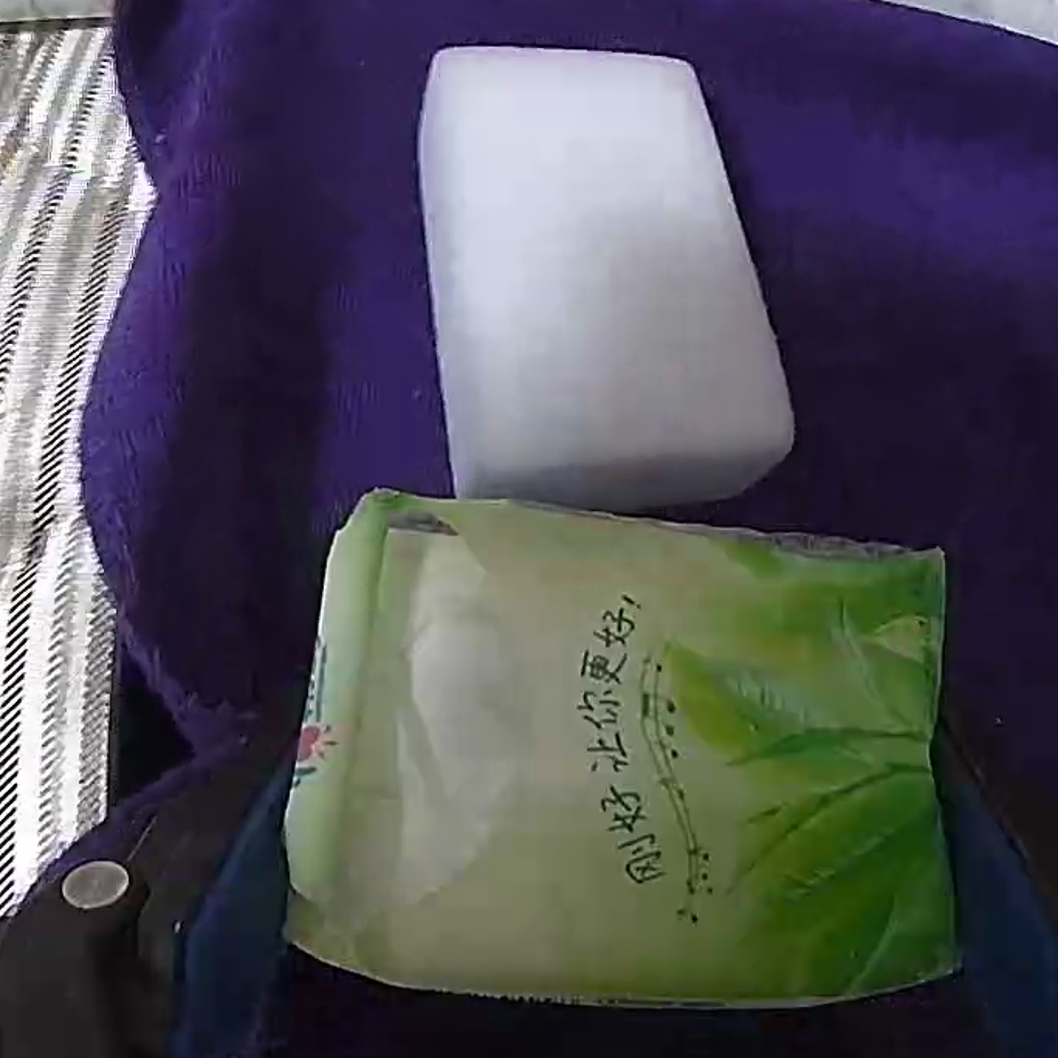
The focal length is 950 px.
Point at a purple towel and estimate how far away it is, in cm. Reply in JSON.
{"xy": [1026, 333], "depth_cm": 19.9}
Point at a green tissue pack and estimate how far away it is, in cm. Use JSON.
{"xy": [637, 748], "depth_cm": 9.4}
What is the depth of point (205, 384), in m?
0.127
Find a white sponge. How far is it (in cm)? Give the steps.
Position in the image: (590, 287)
Edges: (429, 293), (752, 258)
Size in the image = sqrt((752 - 429)**2 + (293 - 258)**2) = 325 px
True size ~ 5.2 cm
Distance = focal length * true size / size in the image = 950 * 5.2 / 325 = 15.2 cm
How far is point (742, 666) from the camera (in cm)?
9.9
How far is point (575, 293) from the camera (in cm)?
14.2
